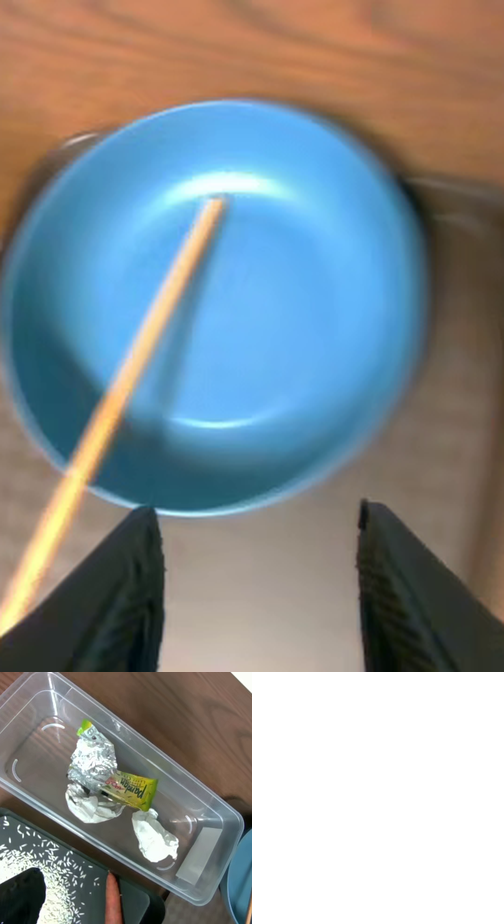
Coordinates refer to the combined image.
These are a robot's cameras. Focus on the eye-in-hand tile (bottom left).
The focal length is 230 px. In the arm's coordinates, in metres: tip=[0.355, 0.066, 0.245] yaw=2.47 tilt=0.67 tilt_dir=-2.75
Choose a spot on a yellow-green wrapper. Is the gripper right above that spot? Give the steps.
Yellow-green wrapper: at (127, 789)
Where the gripper would land: (88, 842)
Error right in the picture ≈ 0.050 m
Error up in the picture ≈ 0.072 m
Picture right, in the arm's axes = (cos(yaw), sin(yaw)) = (cos(2.47), sin(2.47)) = (-0.783, 0.622)
Picture up, in the arm's axes = (-sin(yaw), cos(yaw)) = (-0.622, -0.783)
Move = error right · picture right + error up · picture up = 0.050 · (-0.783, 0.622) + 0.072 · (-0.622, -0.783) = (-0.084, -0.025) m
Target = tip + move = (0.355, 0.066) + (-0.084, -0.025) = (0.271, 0.041) m
Length of the move = √((-0.084)² + (-0.025)²) = 0.088 m
Lined up (within 0.02 m)? 0.088 ≥ 0.02, so no
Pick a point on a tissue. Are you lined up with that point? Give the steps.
Tissue: at (155, 837)
Where the gripper would land: (88, 842)
Error right in the picture ≈ 0.092 m
Error up in the picture ≈ 0.006 m
Picture right, in the arm's axes = (cos(yaw), sin(yaw)) = (cos(2.47), sin(2.47)) = (-0.783, 0.622)
Picture up, in the arm's axes = (-sin(yaw), cos(yaw)) = (-0.622, -0.783)
Move = error right · picture right + error up · picture up = 0.092 · (-0.783, 0.622) + 0.006 · (-0.622, -0.783) = (-0.076, 0.053) m
Target = tip + move = (0.355, 0.066) + (-0.076, 0.053) = (0.279, 0.119) m
Length of the move = √((-0.076)² + 0.053²) = 0.093 m
Lined up (within 0.02 m)? 0.093 ≥ 0.02, so no
